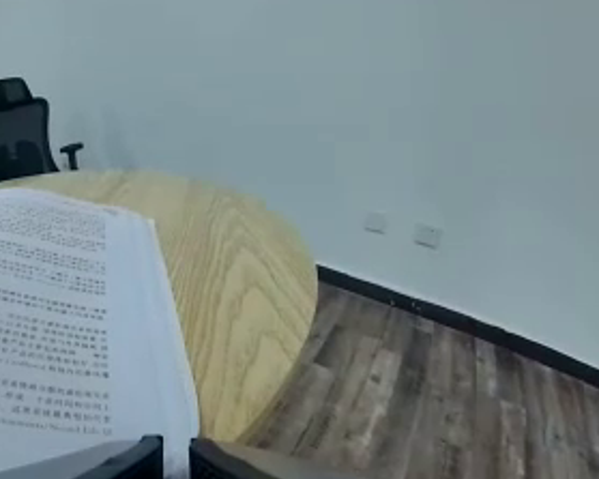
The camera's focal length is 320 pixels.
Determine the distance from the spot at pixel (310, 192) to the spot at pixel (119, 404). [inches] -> 58.6
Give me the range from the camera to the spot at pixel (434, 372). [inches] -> 47.2
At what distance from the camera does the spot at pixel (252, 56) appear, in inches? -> 56.1
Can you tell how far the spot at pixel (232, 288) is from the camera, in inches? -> 8.1
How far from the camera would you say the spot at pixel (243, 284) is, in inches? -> 8.4
